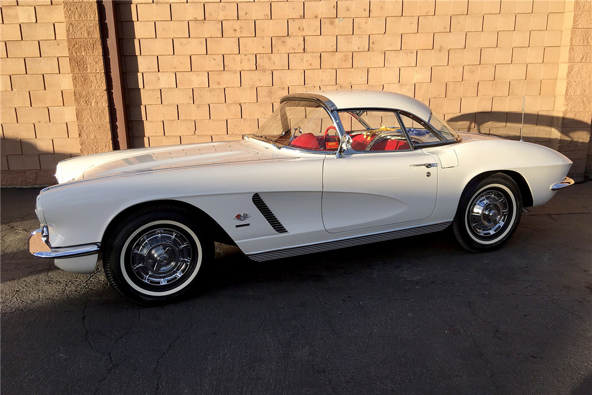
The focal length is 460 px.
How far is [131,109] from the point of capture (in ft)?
23.4

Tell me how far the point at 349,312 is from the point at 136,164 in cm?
206

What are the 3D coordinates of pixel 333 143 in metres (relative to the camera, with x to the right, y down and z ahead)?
(0.31, -0.45, 3.85)

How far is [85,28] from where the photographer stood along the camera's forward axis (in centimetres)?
668

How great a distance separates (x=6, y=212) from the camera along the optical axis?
233 inches

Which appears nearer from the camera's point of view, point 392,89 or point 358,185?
point 358,185

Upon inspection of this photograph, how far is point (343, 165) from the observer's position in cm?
374

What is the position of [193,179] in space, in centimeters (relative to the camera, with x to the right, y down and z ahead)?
(-75, -13, 338)

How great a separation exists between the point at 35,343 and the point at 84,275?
3.58 feet

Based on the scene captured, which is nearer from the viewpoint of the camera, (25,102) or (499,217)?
(499,217)

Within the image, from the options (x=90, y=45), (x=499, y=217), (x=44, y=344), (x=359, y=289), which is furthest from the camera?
(x=90, y=45)

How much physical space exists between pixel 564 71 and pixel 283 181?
5.88m

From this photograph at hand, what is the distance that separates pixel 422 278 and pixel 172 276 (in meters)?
2.02

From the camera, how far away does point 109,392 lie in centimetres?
247

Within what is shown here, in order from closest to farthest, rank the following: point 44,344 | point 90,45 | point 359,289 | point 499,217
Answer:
point 44,344 → point 359,289 → point 499,217 → point 90,45

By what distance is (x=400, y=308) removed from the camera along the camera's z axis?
132 inches

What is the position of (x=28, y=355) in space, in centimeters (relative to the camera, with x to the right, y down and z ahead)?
(-163, 96, 282)

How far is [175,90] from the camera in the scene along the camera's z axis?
7.06m

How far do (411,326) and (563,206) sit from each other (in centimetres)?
390

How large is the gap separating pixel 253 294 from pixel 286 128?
1539 mm

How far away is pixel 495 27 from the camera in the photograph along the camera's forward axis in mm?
7082

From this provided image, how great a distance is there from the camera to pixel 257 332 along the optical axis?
305 centimetres

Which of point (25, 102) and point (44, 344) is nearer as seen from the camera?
point (44, 344)
